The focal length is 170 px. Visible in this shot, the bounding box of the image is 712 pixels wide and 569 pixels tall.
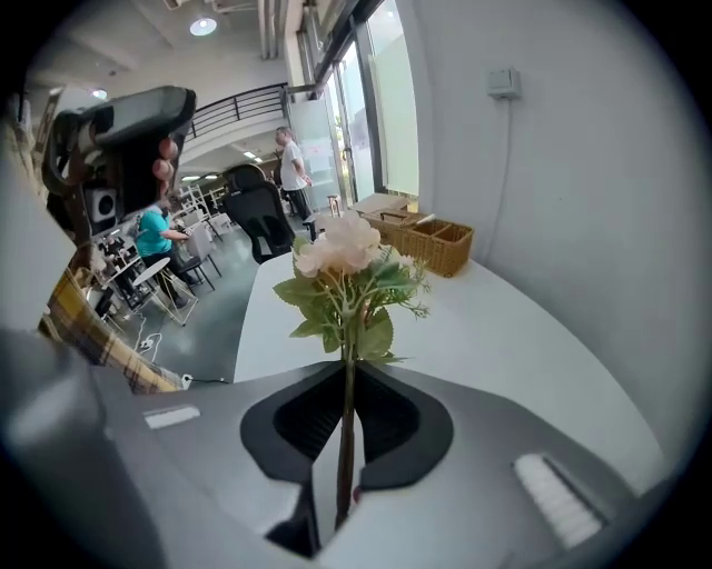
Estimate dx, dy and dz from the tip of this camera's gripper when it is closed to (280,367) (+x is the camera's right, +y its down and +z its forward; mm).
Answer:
(-118, 92, 147)

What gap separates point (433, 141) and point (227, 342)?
1.980 m

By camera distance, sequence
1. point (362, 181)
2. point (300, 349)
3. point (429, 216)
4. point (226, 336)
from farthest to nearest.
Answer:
point (362, 181)
point (226, 336)
point (429, 216)
point (300, 349)

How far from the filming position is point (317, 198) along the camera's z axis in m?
2.937

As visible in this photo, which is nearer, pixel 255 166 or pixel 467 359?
pixel 467 359

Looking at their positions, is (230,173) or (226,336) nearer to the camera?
(230,173)

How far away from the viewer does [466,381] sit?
0.627ft

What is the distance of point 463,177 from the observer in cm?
48.7

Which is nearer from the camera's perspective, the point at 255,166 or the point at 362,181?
the point at 255,166

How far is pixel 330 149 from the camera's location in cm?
244.9

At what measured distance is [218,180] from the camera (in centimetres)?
376.7

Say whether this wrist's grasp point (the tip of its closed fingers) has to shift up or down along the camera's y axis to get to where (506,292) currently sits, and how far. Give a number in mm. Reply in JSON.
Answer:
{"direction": "up", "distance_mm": 28}

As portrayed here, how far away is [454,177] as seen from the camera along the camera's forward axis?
0.521m

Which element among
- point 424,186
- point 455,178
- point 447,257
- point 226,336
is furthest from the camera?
point 226,336

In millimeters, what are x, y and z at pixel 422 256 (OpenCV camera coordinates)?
(165, -62, 394)

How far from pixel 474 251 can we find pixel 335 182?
2967 millimetres

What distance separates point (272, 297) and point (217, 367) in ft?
4.317

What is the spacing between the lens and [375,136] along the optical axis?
124.3 cm

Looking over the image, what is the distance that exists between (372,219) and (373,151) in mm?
1354

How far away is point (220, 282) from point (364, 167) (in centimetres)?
245.0

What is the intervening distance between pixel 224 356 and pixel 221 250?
2.915m

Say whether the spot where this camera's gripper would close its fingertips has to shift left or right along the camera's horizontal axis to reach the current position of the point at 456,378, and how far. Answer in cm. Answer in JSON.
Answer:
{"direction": "right", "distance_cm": 15.1}

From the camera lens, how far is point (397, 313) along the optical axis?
1.033ft

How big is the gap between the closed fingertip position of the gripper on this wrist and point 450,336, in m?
0.225

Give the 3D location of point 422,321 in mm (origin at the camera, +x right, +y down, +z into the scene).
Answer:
(122, 73, 290)

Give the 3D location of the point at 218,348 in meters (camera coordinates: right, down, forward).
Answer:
(-1.227, 0.604, 1.216)

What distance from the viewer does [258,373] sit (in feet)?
0.800
